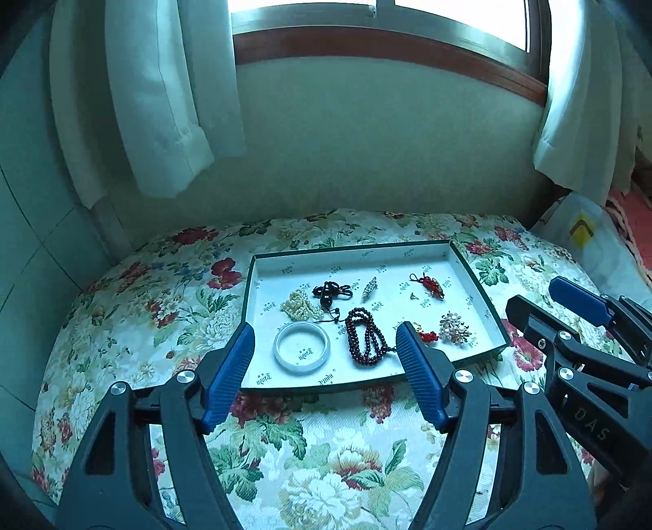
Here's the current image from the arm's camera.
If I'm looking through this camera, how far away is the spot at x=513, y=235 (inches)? 20
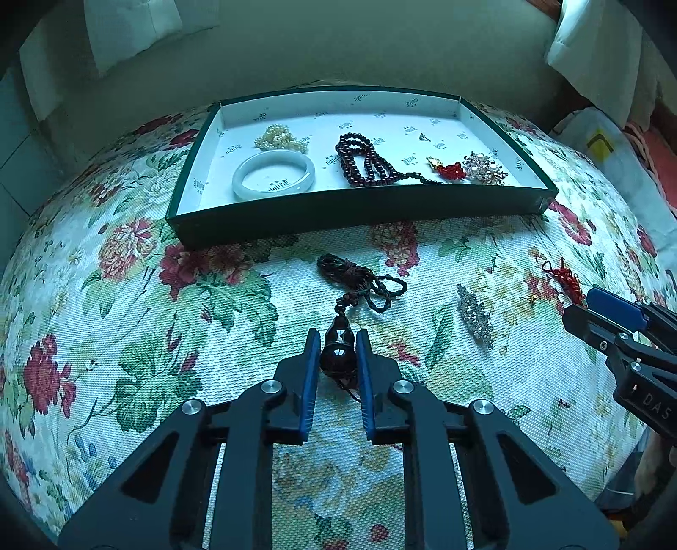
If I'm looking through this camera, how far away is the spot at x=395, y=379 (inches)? 3
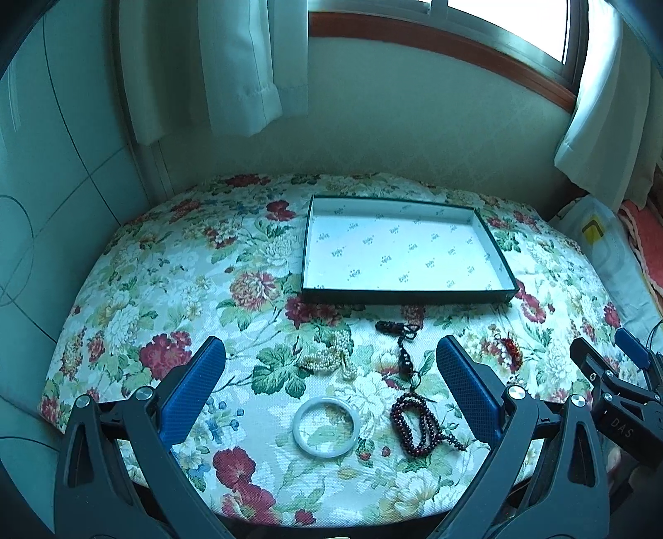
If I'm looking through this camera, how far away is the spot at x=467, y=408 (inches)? 3
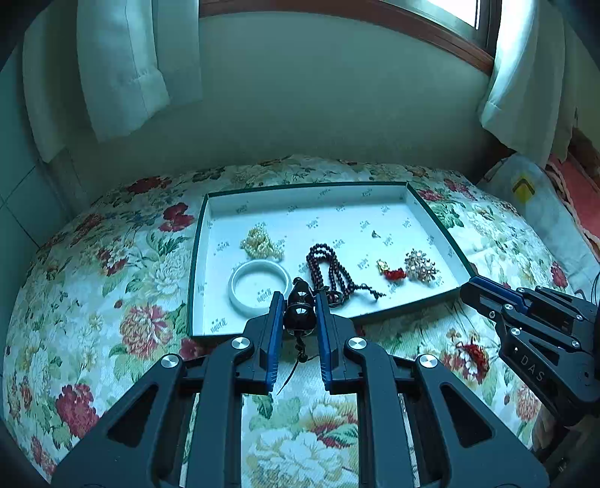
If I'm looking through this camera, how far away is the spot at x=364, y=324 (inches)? 9
